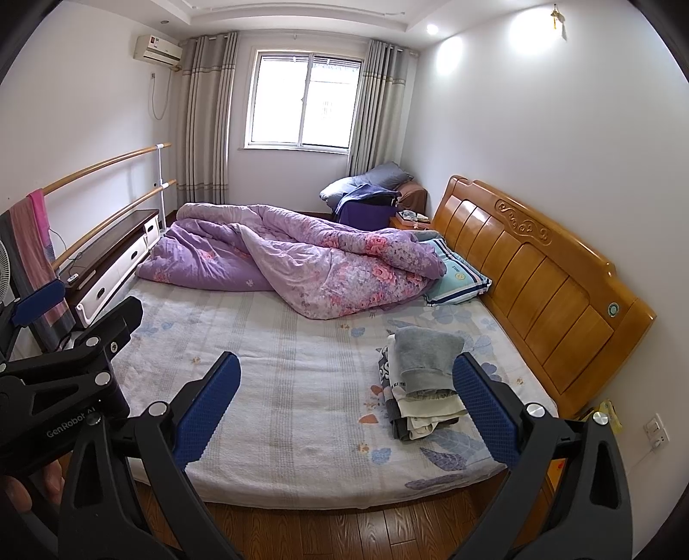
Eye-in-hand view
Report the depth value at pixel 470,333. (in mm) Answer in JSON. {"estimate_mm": 1176}
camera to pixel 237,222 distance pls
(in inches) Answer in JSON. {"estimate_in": 62.6}
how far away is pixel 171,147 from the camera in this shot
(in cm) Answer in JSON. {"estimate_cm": 264.7}
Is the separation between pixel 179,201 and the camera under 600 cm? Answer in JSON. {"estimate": true}
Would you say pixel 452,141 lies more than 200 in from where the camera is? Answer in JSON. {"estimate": false}
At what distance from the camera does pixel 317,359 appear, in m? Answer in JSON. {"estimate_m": 0.958}
